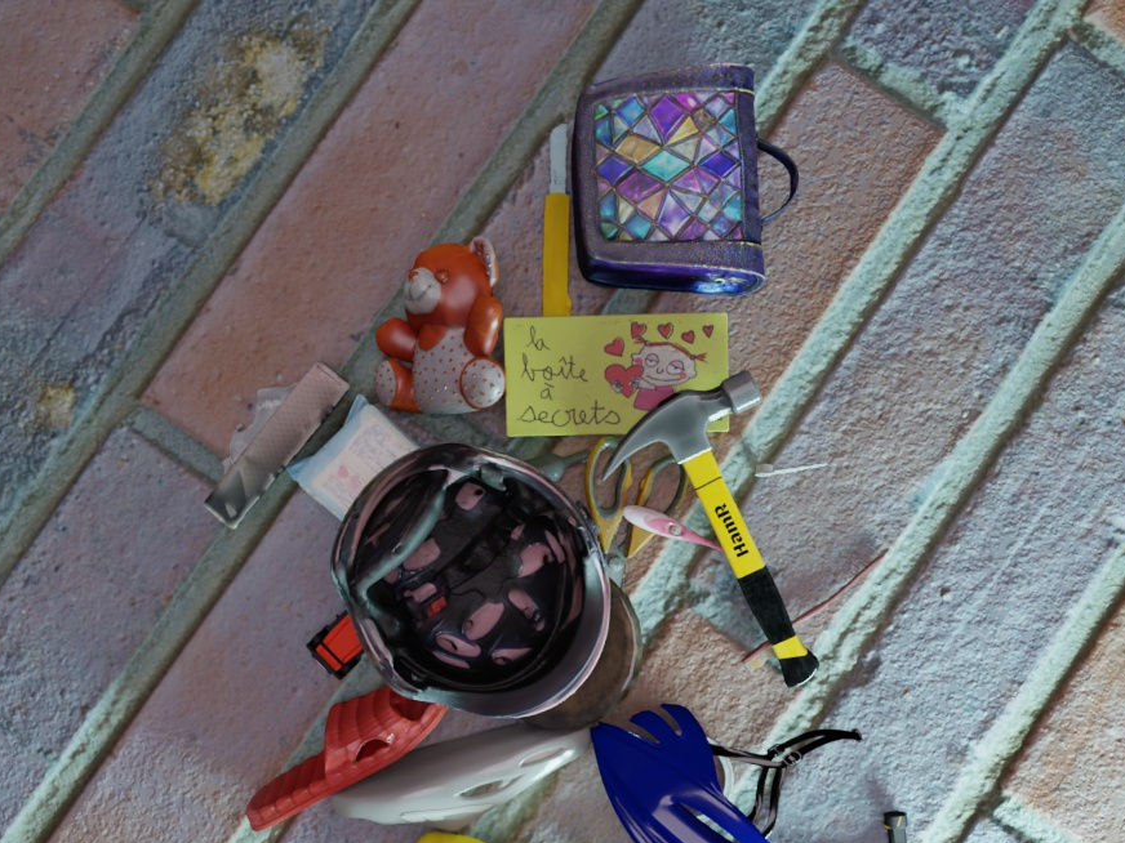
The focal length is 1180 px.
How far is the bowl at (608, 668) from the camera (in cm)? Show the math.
Opposite edges: (621, 588), (532, 726)
Actual span parallel to the image plane ~ 16.2 cm
Span in pixels = sqrt((621 - 532)**2 + (726 - 588)**2) = 164 px
Depth = focal length * actual span / span in pixels = 1180 * 16.2 / 164 = 116.6 cm
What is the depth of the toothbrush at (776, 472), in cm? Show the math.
Opposite edges: (758, 468), (827, 466)
Actual span parallel to the image plane ~ 6.6 cm
Span in pixels = sqrt((827 - 758)**2 + (468 - 466)**2) = 69 px
Depth = focal length * actual span / span in pixels = 1180 * 6.6 / 69 = 112.9 cm
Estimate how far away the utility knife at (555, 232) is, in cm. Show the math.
Opposite edges: (557, 124), (556, 316)
Actual span parallel to the image plane ~ 19.9 cm
Span in pixels = sqrt((557 - 556)**2 + (316 - 124)**2) = 192 px
Depth = focal length * actual span / span in pixels = 1180 * 19.9 / 192 = 122.3 cm
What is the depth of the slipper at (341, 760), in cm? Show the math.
Opposite edges: (246, 815), (448, 708)
Actual span parallel to the image plane ~ 22.5 cm
Span in pixels = sqrt((448 - 246)**2 + (815 - 708)**2) = 229 px
Depth = focal length * actual span / span in pixels = 1180 * 22.5 / 229 = 115.9 cm
